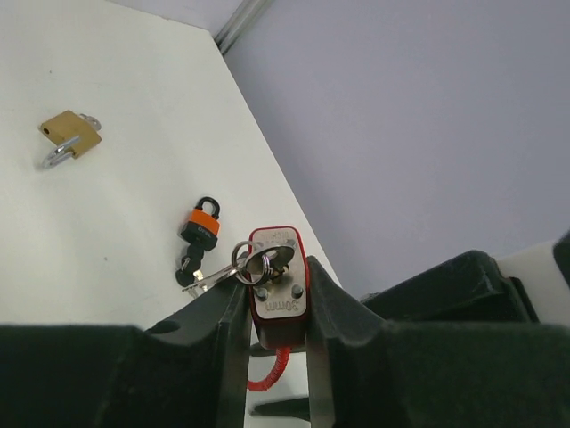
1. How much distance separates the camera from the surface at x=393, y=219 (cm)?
approximately 61.0 centimeters
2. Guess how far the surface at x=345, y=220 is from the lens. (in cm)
approximately 66.9 centimeters
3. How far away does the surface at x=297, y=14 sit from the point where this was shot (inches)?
approximately 25.1 inches
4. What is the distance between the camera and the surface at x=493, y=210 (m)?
approximately 0.512 meters
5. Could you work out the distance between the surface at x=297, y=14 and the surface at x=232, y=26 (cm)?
approximately 15.2 centimeters
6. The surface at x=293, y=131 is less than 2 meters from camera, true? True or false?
true
